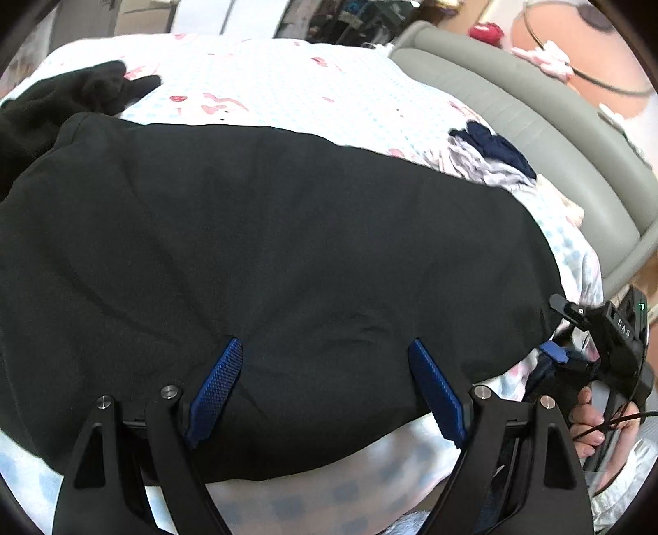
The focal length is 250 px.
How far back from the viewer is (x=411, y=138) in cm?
49.0

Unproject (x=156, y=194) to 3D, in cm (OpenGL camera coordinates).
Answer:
(-10.3, 4.9, -12.5)

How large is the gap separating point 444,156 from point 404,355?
1.558 feet

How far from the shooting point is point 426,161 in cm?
45.5

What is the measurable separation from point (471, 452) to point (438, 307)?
11.1 cm

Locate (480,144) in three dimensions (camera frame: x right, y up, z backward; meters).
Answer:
(0.310, 0.259, -0.387)

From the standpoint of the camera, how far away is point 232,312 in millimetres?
123

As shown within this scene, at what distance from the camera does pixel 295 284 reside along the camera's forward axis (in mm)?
132

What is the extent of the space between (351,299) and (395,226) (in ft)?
0.196

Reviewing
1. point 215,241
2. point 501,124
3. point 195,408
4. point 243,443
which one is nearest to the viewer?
point 195,408

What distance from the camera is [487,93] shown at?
26.82 inches

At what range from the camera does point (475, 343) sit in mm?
144

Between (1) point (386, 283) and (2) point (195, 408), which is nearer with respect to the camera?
(2) point (195, 408)

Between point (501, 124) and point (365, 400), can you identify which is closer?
point (365, 400)

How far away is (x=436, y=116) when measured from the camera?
0.581 meters

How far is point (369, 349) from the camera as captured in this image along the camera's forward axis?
0.416 feet

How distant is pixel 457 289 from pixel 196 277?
0.525 feet
